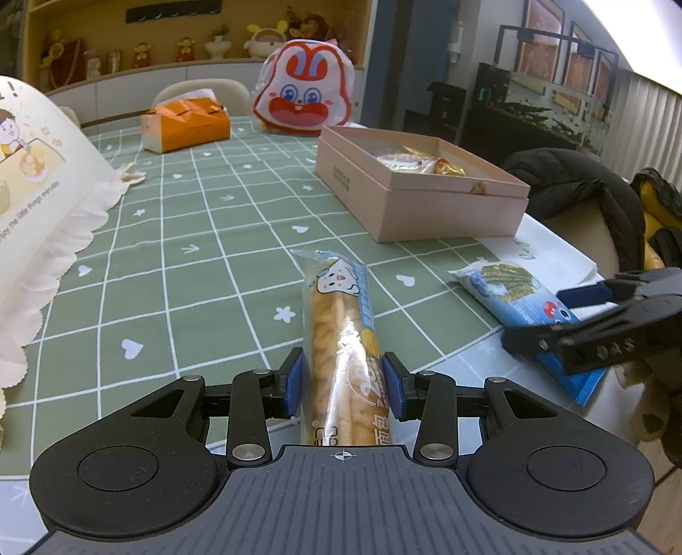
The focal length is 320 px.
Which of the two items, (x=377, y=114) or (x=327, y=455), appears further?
(x=377, y=114)

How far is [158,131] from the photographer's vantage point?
1.400ft

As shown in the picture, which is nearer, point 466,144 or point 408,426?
point 408,426

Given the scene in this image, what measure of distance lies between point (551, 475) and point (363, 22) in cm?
174.3

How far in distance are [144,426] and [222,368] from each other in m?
0.102

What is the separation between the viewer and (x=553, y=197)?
1.938ft

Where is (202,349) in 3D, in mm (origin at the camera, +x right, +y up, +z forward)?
(-80, -38, 168)

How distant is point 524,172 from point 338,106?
465 mm

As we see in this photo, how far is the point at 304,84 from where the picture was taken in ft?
1.789

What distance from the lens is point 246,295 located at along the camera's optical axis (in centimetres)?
20.9

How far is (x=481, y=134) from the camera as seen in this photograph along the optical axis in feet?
6.506

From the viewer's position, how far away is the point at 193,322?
0.595 feet

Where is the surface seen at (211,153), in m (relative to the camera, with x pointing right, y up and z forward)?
(-0.215, 0.211, 0.463)

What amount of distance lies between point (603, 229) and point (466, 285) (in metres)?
0.549

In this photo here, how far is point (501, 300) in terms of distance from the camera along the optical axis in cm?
21.1

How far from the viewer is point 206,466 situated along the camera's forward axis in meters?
0.052

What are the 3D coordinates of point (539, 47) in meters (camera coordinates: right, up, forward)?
(1.745, 2.080, 1.830)

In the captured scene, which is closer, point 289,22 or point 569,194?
point 569,194

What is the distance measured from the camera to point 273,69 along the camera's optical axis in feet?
1.758

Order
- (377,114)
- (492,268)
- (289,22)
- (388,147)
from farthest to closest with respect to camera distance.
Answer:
(377,114)
(289,22)
(388,147)
(492,268)

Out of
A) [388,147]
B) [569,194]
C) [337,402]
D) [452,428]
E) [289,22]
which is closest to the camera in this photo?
[452,428]

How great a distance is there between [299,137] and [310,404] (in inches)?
22.88

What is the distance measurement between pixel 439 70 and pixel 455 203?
2.577m
